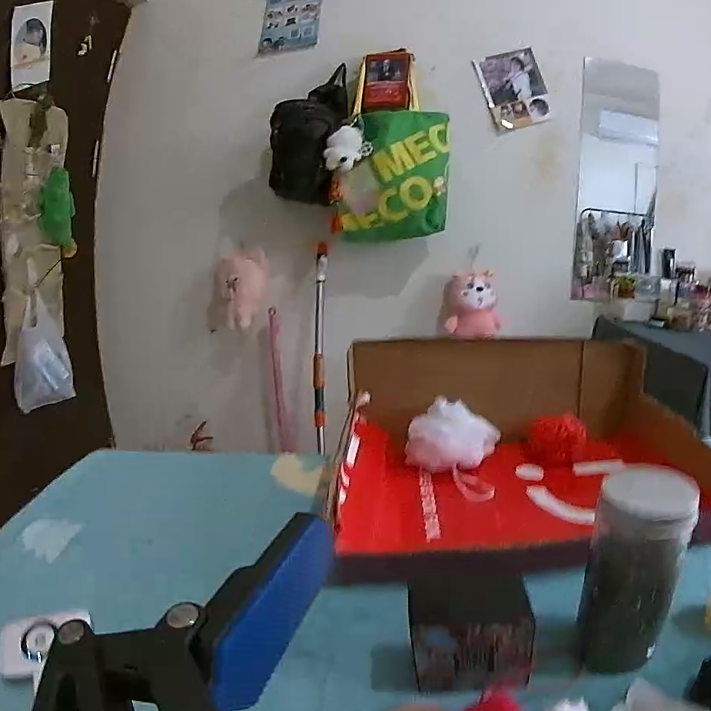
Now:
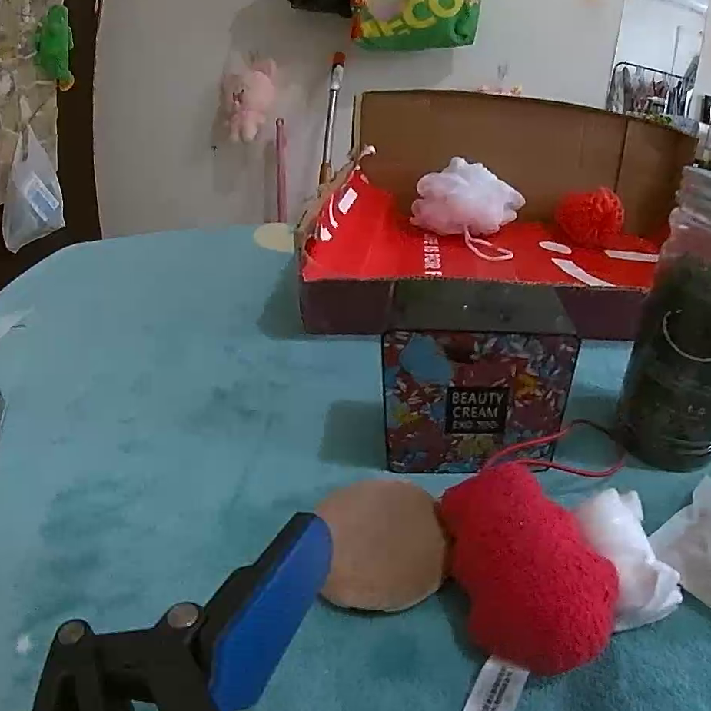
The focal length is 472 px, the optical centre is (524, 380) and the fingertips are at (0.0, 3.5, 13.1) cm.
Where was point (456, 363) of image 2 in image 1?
[457, 639]
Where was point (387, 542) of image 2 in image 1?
out of view
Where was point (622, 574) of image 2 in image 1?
out of view
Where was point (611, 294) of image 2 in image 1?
[568, 544]
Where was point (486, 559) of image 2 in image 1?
out of view
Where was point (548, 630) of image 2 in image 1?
out of view
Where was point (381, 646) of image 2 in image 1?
out of view
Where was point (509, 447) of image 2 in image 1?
[498, 679]
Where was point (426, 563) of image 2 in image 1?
out of view
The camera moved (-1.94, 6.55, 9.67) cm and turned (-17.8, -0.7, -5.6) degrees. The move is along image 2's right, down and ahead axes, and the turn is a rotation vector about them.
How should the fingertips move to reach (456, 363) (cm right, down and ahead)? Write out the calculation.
In image 1: (457, 639)
Lens distortion: too large to triangulate
Depth by eye ≈ 15.8 cm
Right of the camera = (x − centre x) × depth ÷ focal length = (456 − 524) × 15.8 ÷ 472 = -2.3 cm
Down from the camera = (y − centre y) × depth ÷ focal length = (363 − 380) × 15.8 ÷ 472 = -0.6 cm
From the fingertips = (right, down, depth) − fingertips = (-2.3, -0.6, 15.8) − (0.0, 3.5, 13.1) = (-2.3, -4.1, 2.7) cm
Between the fingers? no
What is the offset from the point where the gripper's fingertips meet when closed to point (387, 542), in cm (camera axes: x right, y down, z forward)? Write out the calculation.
In image 1: out of view, so can't triangulate
Depth by eye ≈ 14.3 cm
Right of the camera ≈ -4.4 cm
Down from the camera ≈ 5.3 cm
From the fingertips = (right, down, depth) − fingertips = (-4.4, 5.3, 14.3) − (0.0, 3.5, 13.1) = (-4.4, 1.8, 1.2) cm
Between the fingers? no
